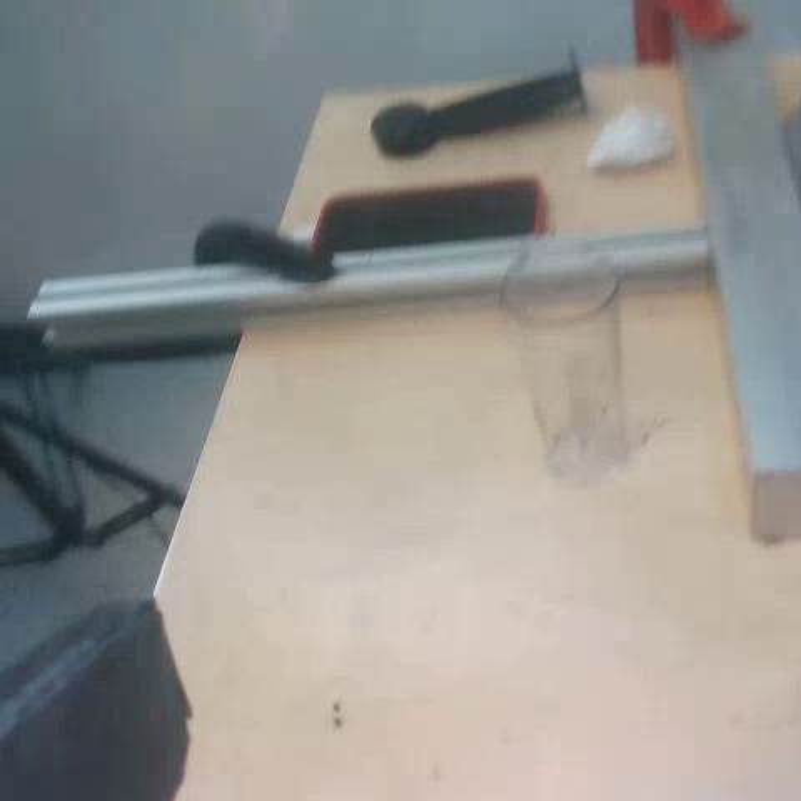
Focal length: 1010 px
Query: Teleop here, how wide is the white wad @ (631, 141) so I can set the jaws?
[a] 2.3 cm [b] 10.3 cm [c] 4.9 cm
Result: [c] 4.9 cm
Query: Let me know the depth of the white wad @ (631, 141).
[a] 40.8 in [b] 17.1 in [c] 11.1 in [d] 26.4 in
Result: [d] 26.4 in
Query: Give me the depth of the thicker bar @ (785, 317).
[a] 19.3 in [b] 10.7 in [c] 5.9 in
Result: [a] 19.3 in
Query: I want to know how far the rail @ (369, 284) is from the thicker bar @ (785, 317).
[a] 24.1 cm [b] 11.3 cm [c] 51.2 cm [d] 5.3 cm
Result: [a] 24.1 cm
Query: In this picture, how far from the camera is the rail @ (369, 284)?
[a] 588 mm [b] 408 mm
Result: [a] 588 mm
